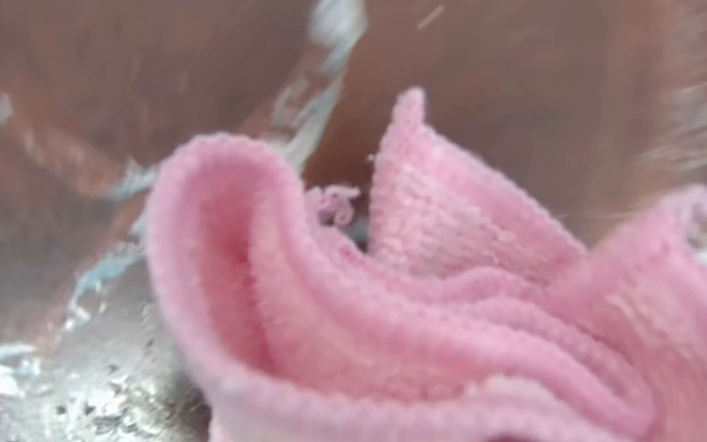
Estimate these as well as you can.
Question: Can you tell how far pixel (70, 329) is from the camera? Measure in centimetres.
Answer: 12 cm

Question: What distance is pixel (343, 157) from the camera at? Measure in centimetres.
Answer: 11 cm

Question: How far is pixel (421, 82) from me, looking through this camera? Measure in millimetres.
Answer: 109 mm

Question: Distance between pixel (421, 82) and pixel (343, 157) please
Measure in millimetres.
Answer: 23 mm

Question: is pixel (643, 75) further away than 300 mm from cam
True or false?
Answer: false

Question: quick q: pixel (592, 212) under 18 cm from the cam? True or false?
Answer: true

